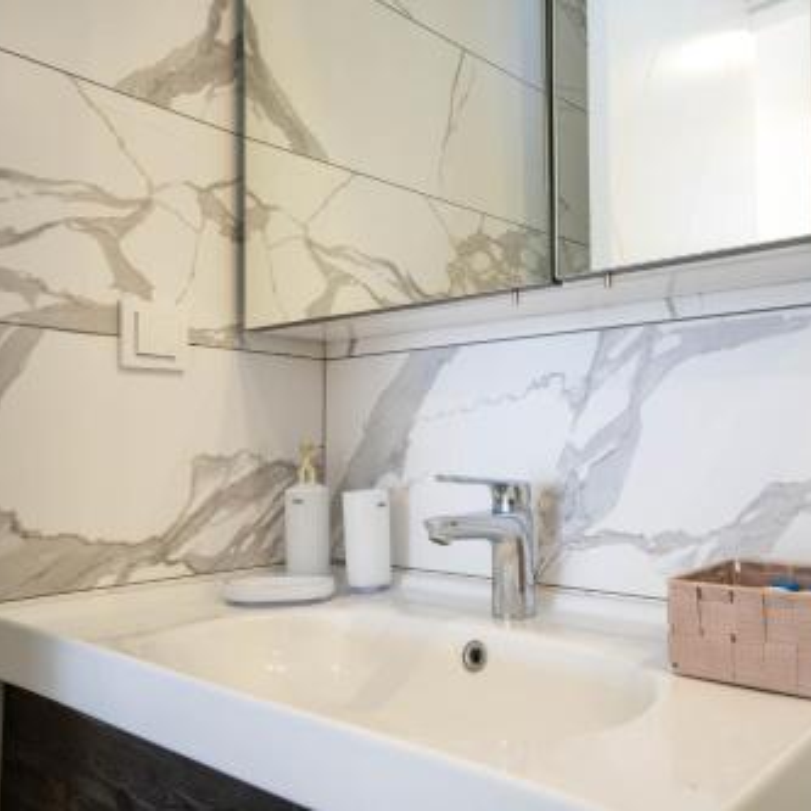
Which is closest to the camera between the bathroom sink @ (407, 675) and the wicker basket @ (778, 627)? the wicker basket
Next: overall length of the chrome faucet. about 15.1 cm
Please report the distance between the lens and the faucet handle. about 103.3 cm
